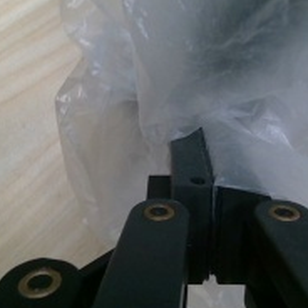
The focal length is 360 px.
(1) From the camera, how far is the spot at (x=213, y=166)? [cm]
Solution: About 9.4cm.
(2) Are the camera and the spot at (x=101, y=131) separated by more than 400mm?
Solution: no
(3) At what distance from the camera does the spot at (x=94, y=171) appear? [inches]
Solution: The depth is 5.5in.
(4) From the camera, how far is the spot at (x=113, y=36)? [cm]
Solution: Roughly 16.1cm from the viewpoint.
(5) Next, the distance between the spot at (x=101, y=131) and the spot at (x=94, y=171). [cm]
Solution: About 1.7cm, straight-line.
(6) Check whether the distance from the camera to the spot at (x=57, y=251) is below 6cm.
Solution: no
